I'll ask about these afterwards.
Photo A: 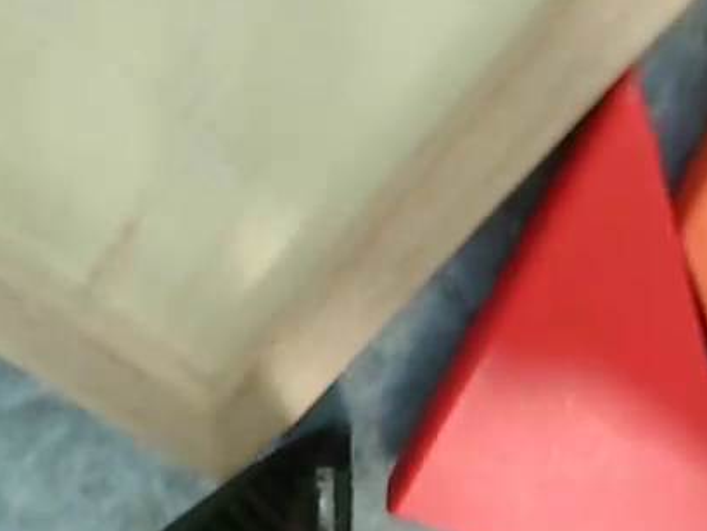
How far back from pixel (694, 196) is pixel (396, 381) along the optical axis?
by 2.2 centimetres
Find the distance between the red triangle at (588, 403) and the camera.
Estimated at 10.2 centimetres.
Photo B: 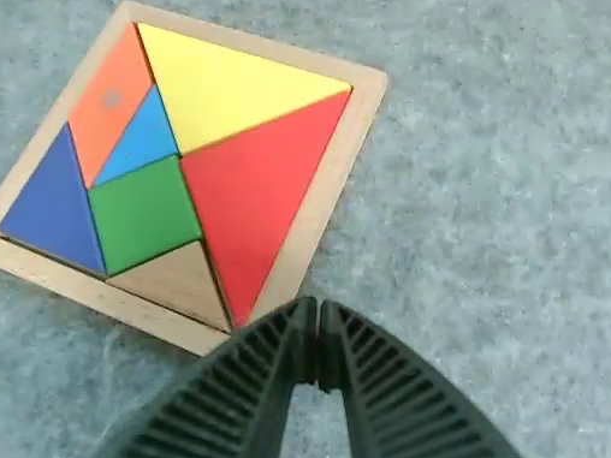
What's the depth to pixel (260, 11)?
Roughly 23.7 centimetres.
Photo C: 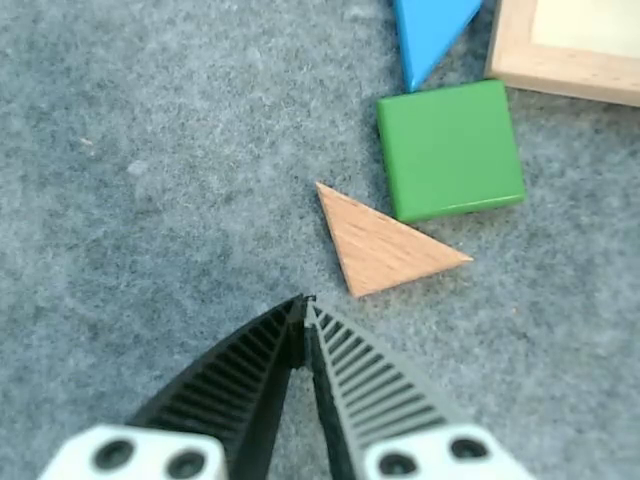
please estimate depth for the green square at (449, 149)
Its depth is about 12.6 centimetres.
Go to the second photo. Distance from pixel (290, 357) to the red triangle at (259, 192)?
Approximately 9.0 centimetres.
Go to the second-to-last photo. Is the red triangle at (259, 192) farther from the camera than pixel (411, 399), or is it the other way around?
Farther: the red triangle at (259, 192)
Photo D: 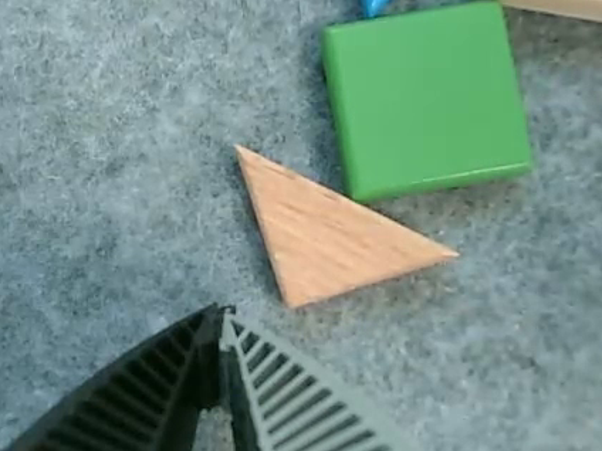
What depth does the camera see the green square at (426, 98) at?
Close to 12.9 centimetres.
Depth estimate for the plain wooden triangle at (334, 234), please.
About 12.7 centimetres from the camera.
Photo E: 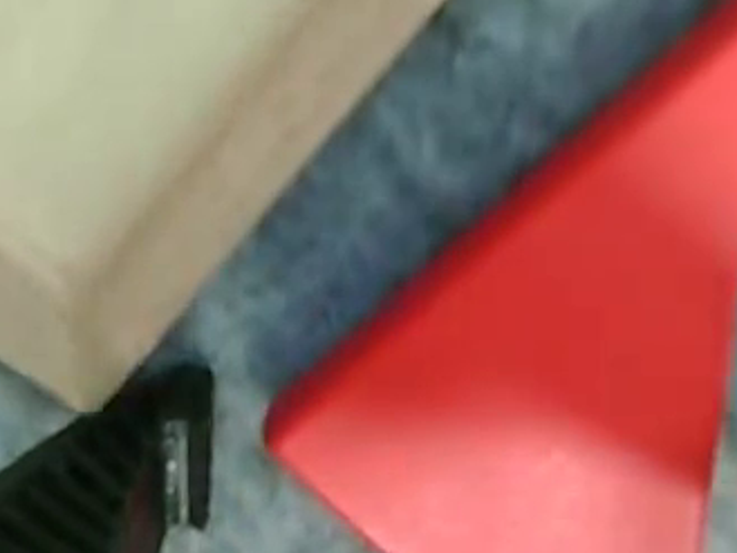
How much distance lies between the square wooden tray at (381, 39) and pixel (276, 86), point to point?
I'd say 1.1 centimetres.
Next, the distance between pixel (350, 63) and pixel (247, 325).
About 3.4 centimetres, straight-line.
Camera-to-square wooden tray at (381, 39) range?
About 9.6 centimetres.
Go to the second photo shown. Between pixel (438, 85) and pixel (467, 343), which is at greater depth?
I'd go with pixel (438, 85).
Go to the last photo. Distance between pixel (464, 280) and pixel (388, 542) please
About 3.1 centimetres.
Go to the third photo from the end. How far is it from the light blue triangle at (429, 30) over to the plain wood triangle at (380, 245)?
Approximately 6.3 centimetres.
